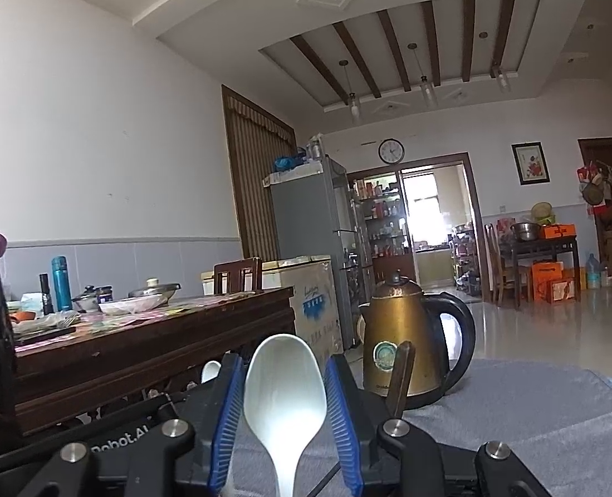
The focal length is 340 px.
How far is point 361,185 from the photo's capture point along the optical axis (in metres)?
4.89

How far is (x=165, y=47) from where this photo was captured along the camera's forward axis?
2.19 m

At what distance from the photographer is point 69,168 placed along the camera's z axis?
54.65 inches

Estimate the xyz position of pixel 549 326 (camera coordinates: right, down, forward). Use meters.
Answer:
(2.251, 0.653, 2.489)

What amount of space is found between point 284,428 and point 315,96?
13.689 feet

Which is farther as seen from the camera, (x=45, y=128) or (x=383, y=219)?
(x=383, y=219)

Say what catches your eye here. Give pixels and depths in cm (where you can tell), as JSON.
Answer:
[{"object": "bronze electric kettle", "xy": [424, 320], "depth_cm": 54.8}, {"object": "dark carved wooden table", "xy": [164, 331], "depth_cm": 61.7}, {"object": "grey cloth-covered table", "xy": [554, 439]}]

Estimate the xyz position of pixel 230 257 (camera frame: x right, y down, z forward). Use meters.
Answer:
(-0.587, 0.072, 2.637)

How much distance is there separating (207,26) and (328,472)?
2775 mm

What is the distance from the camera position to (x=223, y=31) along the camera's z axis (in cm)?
224.4

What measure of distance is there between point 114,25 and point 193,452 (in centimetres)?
258.5

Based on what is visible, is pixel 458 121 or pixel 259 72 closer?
pixel 259 72

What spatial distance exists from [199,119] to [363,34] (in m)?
1.70

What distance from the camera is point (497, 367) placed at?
612mm

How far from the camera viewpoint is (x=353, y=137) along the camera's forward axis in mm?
4846

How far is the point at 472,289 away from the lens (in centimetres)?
451.7

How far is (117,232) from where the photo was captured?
5.416 feet

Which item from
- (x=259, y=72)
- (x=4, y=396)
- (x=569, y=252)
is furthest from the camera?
(x=569, y=252)
